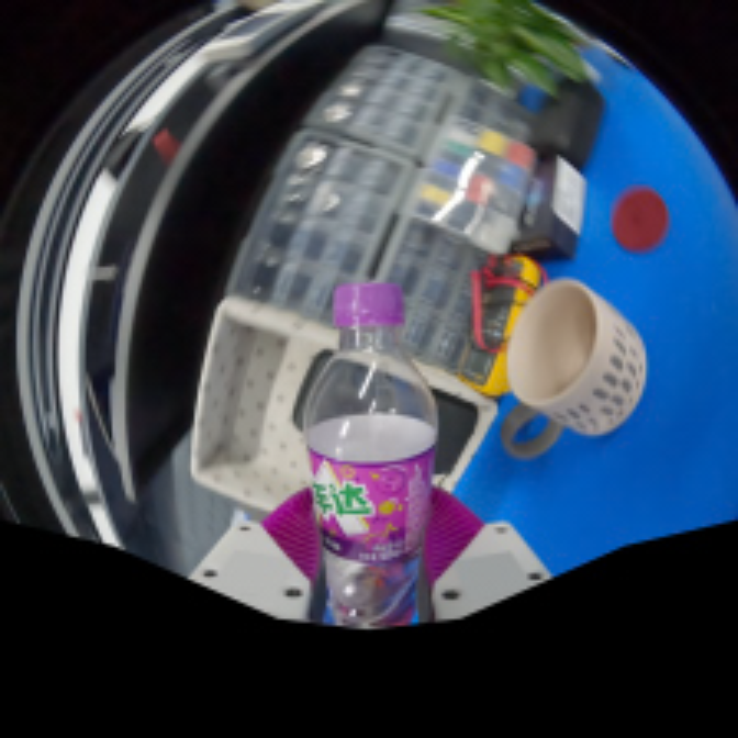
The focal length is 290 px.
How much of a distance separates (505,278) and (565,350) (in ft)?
0.468

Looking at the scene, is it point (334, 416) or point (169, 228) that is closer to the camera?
point (334, 416)

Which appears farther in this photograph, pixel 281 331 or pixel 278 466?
pixel 278 466

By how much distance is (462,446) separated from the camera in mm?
351

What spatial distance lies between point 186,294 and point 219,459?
247 mm

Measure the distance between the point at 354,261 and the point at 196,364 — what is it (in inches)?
14.91

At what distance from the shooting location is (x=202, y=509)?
0.637 metres

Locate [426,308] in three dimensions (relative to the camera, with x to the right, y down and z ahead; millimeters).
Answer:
(79, -83, 389)

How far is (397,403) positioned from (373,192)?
1.146 feet

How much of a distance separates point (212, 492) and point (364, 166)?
0.788m

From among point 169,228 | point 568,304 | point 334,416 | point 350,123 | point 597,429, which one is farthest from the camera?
point 350,123

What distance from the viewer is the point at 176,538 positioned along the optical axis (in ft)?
2.196

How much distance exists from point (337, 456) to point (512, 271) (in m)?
0.322

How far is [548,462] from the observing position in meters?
0.223

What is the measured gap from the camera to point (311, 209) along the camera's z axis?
339 mm

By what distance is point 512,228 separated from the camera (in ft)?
0.989

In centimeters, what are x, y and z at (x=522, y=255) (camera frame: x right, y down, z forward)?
(19.8, -14.6, 31.6)

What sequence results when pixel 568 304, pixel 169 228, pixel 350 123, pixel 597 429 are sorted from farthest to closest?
pixel 350 123 → pixel 169 228 → pixel 568 304 → pixel 597 429

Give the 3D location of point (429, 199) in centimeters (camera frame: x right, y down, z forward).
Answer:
(7.5, -21.1, 31.2)

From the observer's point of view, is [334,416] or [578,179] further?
[578,179]

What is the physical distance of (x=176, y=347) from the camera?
1.234 ft

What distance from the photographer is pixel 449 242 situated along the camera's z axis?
0.369m

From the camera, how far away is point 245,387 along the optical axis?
0.373 meters
